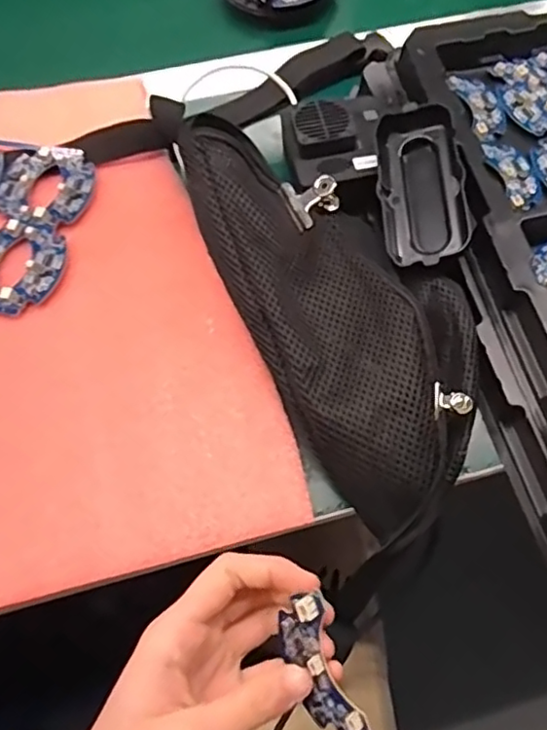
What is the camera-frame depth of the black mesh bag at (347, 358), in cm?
37.3
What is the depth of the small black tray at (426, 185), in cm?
40.5
